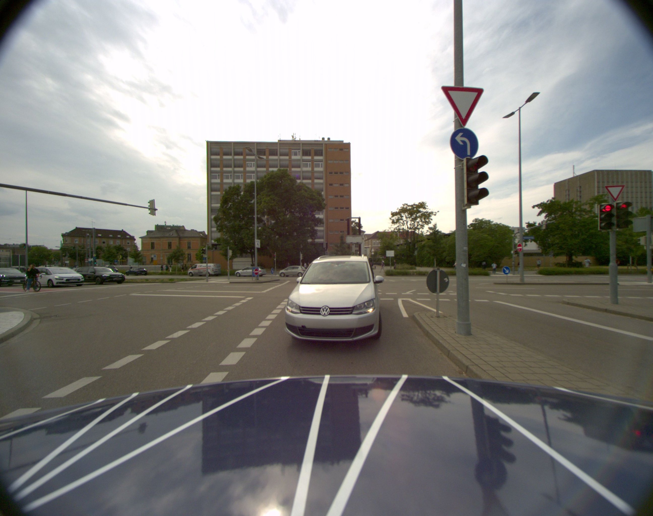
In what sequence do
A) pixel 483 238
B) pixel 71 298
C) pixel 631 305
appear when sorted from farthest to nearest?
pixel 483 238 > pixel 71 298 > pixel 631 305

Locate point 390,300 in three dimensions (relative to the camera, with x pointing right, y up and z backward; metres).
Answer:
(2.66, -1.69, -9.79)

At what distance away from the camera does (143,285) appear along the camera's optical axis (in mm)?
19600

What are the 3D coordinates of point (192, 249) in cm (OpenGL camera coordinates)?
(-4673, 388, -7941)

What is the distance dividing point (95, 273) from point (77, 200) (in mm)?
12311

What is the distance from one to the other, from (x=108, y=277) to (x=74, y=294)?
27.5ft

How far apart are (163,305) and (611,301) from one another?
17.9 meters

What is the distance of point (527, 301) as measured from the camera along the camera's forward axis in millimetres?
9224

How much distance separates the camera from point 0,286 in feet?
64.7

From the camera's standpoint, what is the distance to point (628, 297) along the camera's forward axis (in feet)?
33.4

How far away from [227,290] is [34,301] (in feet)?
29.8

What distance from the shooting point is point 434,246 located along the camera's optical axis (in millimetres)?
29760

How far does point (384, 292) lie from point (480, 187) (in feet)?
29.1

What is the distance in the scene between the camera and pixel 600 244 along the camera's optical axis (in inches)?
1258

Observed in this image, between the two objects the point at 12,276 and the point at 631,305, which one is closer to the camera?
the point at 631,305

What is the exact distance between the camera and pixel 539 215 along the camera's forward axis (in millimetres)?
41401

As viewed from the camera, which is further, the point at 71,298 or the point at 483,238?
the point at 483,238

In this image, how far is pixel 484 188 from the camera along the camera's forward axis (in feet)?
12.7

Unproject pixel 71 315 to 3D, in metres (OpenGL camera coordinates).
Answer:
(-9.12, -1.94, -8.17)

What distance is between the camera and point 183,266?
4707 centimetres

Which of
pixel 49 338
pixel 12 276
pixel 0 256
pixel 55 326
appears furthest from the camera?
pixel 0 256

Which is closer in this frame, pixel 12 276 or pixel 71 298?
pixel 71 298

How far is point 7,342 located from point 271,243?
35.3 metres
